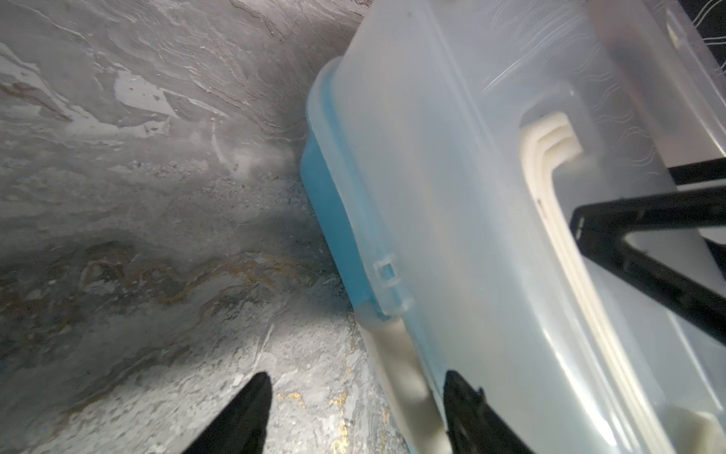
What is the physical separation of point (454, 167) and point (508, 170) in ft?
0.053

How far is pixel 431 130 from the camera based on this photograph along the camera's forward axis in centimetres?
8.5

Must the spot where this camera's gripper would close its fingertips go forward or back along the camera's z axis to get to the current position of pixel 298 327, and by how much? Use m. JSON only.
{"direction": "forward", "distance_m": 0.063}

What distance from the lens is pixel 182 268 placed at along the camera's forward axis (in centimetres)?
14.2

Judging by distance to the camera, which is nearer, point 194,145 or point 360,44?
point 360,44

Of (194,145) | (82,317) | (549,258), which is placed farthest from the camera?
(194,145)

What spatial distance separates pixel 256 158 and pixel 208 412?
138 millimetres

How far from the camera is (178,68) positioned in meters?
0.163

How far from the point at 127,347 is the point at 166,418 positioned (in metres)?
0.038

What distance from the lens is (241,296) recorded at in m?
0.150

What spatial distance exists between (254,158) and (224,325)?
9.8 centimetres

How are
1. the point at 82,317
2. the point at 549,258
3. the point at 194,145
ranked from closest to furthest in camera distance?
the point at 549,258 < the point at 82,317 < the point at 194,145

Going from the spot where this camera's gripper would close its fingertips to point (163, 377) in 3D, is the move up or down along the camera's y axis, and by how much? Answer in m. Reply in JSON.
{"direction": "down", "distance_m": 0.027}

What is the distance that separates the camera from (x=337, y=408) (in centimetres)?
16.0

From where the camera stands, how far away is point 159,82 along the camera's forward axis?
6.17 inches

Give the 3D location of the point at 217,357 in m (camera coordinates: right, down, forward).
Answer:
(-0.077, 0.073, 0.140)

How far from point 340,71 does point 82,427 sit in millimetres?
190

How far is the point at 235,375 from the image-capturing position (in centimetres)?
14.2

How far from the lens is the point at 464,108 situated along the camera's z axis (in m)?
0.078

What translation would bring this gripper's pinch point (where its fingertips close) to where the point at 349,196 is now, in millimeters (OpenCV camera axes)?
(-4, -58, 19)

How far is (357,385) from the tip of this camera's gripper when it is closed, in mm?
89

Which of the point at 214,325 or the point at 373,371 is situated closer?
the point at 214,325

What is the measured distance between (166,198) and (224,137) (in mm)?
49

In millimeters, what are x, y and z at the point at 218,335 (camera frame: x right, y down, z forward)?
(-78, 63, 142)

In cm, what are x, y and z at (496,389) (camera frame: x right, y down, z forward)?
(5.0, 5.9, 9.2)

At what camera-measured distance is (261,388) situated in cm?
8.4
